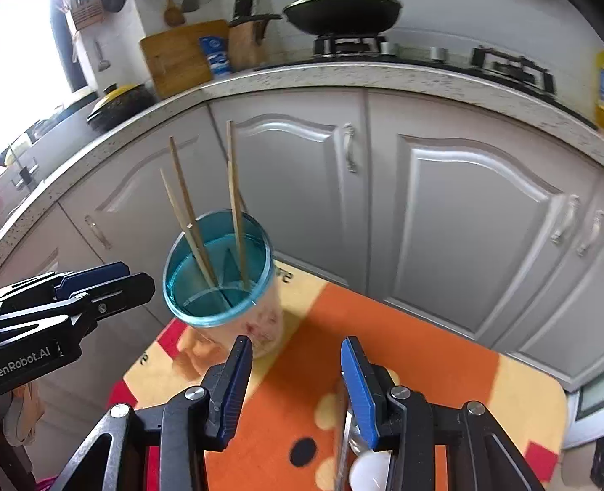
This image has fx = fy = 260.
<question>Quick one: the metal spoon located at x=342, y=463 or the speckled counter located at x=332, y=74, which is farther out from the camera?</question>
<answer>The farther one is the speckled counter.</answer>
<question>how far the white spoon located at x=368, y=480 from the spot at x=445, y=187</question>
<answer>The distance is about 0.467m.</answer>
<question>Could you estimate how far the white spoon located at x=368, y=480 is from the camera?</question>
<answer>Estimated at 0.158m.</answer>
<question>How far away from the viewer does the spot at x=445, y=187 sit?</question>
<answer>Somewhere near 0.426m.</answer>
